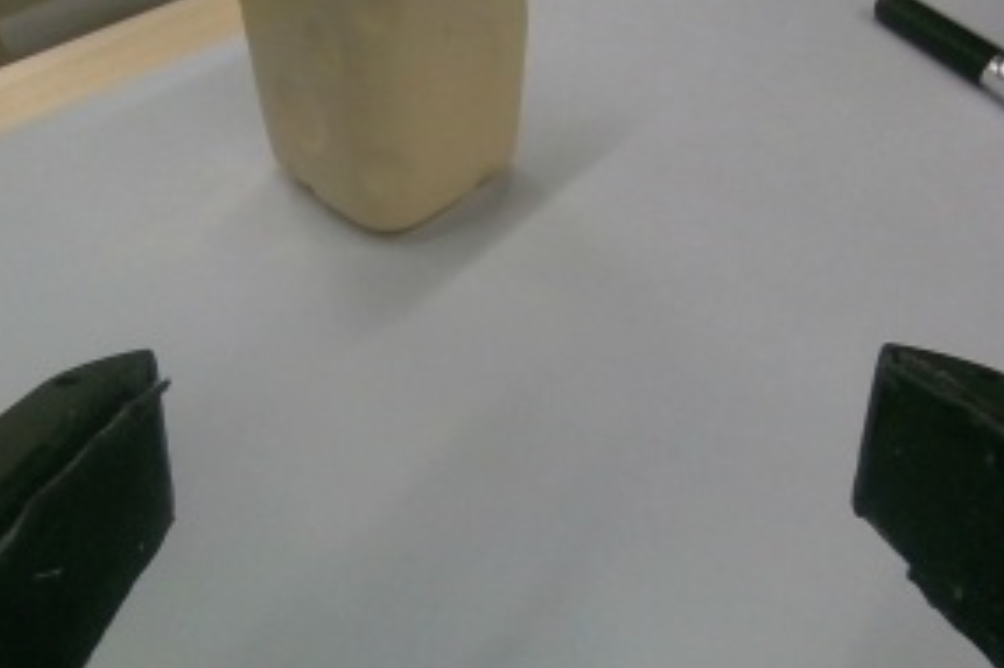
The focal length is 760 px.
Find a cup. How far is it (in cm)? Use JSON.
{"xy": [383, 57], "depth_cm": 22.8}
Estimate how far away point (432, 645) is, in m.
0.188
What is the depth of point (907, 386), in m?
0.082
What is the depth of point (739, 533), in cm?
20.8
